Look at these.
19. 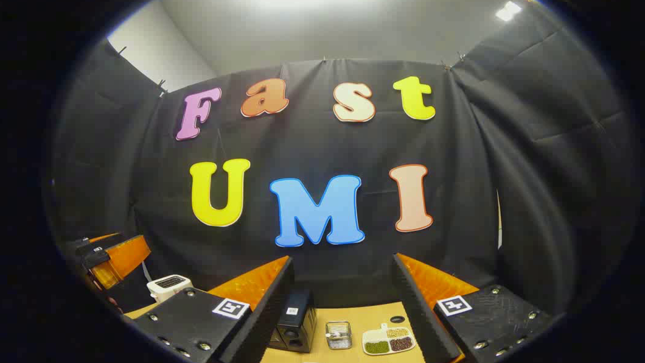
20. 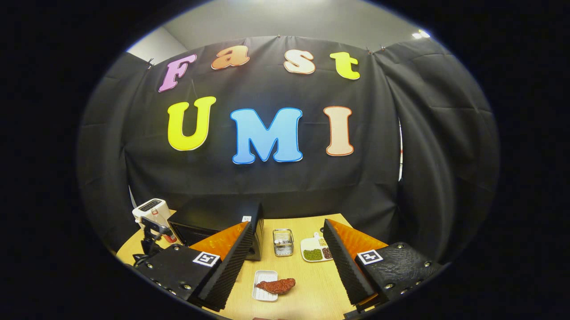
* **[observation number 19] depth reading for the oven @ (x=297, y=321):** 0.381 m
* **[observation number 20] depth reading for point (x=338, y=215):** 0.732 m
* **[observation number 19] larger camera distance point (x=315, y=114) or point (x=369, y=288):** point (x=315, y=114)
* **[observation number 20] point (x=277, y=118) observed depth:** 0.684 m
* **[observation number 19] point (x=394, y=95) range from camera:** 0.830 m
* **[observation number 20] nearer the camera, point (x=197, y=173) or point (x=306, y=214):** point (x=197, y=173)
